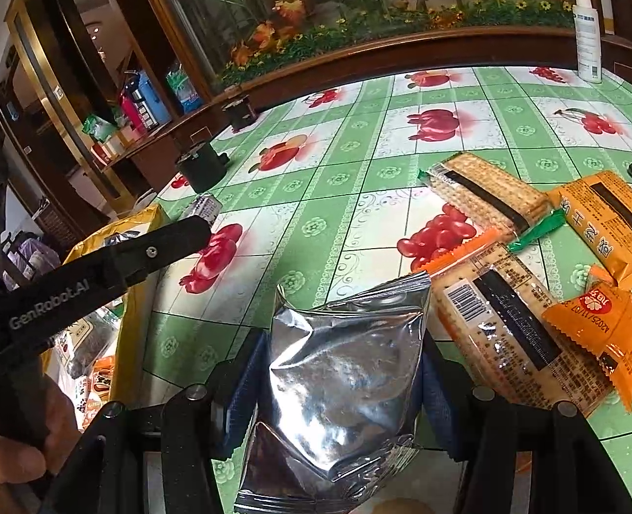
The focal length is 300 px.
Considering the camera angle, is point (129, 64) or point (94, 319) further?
point (129, 64)

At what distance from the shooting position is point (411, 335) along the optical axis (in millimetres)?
102

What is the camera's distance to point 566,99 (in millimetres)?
255

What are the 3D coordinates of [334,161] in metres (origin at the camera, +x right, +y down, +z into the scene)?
(0.020, -0.106, 0.322)

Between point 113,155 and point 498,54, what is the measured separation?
2181 mm

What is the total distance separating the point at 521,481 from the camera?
8.0 centimetres

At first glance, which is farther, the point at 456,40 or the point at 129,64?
the point at 129,64

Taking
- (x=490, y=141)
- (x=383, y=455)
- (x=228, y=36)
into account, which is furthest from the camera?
(x=228, y=36)

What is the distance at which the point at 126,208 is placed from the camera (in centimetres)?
199.5

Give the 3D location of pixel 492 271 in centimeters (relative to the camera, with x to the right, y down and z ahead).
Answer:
(9.2, 0.8, 13.9)

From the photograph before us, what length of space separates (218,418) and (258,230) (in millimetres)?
226

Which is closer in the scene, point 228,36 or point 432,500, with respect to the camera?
point 432,500

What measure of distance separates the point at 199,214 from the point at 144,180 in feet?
7.179

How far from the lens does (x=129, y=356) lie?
0.678 feet

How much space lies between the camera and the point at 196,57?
3.782 feet

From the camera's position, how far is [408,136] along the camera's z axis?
0.307 metres

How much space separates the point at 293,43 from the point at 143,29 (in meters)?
0.864

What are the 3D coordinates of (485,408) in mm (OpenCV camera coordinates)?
(46, 42, 66)

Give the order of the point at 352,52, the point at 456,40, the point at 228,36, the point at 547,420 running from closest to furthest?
the point at 547,420 < the point at 456,40 < the point at 352,52 < the point at 228,36

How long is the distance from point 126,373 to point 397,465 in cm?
21.3

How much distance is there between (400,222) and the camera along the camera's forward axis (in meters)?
0.219

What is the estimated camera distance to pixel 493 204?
0.168 metres

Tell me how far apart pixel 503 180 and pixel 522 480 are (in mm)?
189
